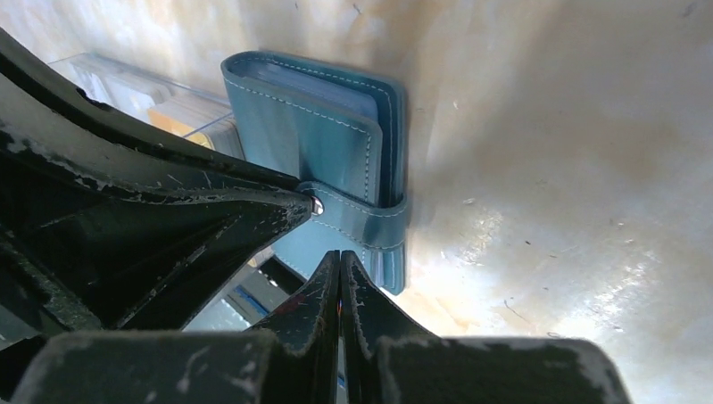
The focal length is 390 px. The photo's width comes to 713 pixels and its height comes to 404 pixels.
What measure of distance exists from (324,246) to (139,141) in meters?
0.090

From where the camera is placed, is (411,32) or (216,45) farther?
(216,45)

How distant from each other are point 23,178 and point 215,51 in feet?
0.417

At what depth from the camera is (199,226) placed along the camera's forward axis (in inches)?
4.58

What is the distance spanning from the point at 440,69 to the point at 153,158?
0.080 metres

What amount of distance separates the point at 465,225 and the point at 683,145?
65mm

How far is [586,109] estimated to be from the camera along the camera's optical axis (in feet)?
0.296

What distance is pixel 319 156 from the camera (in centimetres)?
13.9

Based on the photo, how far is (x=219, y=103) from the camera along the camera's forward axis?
191 mm

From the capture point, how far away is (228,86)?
0.147 metres

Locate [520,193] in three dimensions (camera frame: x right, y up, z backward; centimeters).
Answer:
(4.8, 0.2, -11.4)

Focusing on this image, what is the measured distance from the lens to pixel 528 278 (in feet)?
0.425

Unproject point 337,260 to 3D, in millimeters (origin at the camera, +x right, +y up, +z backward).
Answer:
(-6, -20, -129)

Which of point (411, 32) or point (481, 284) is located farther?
point (481, 284)

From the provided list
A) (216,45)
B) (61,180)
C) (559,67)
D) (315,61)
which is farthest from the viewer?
(216,45)

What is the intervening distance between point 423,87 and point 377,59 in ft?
0.058

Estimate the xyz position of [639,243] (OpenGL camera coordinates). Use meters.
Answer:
(0.073, -0.011, -0.099)

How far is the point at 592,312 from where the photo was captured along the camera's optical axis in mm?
120

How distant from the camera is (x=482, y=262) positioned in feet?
0.456

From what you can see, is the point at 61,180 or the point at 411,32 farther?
the point at 411,32

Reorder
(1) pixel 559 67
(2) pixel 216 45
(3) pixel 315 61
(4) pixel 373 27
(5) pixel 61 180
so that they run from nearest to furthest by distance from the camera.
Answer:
(5) pixel 61 180
(1) pixel 559 67
(4) pixel 373 27
(3) pixel 315 61
(2) pixel 216 45

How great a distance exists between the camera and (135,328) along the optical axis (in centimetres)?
10.9

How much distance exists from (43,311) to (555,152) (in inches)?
4.92
